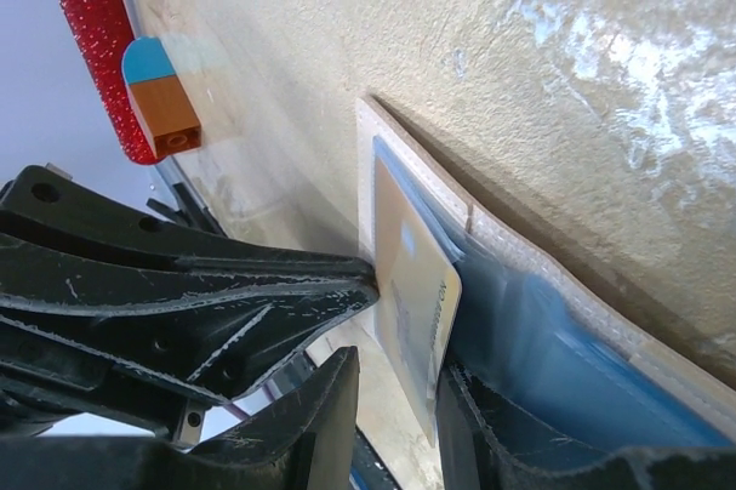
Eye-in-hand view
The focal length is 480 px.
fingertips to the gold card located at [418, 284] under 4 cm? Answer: yes
